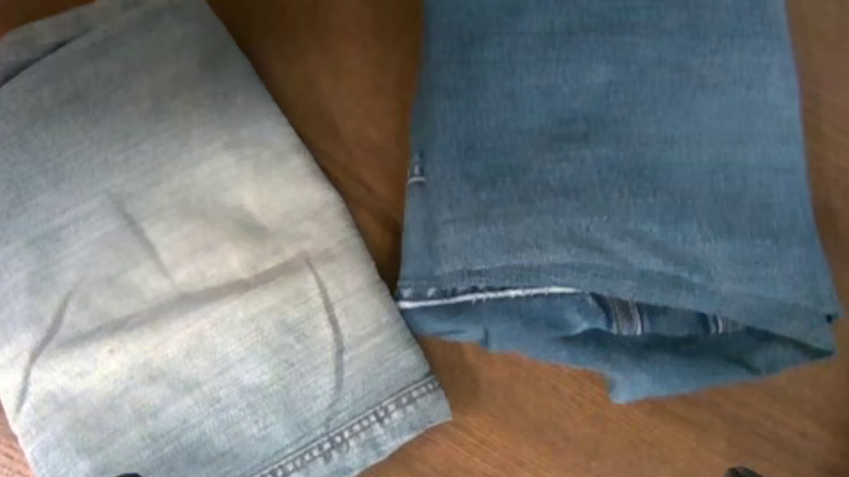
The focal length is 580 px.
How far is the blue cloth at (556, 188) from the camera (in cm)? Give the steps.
Actual size ≈ 18.1 cm
Edge pixels: (408, 188), (806, 188)
Apparent size = 806 - 408 = 398 px
Depth = focal length · actual size / apparent size = 580 · 18.1 / 398 = 26.4 cm
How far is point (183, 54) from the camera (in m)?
0.27
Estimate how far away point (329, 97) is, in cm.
31.2
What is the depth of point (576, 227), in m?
0.24
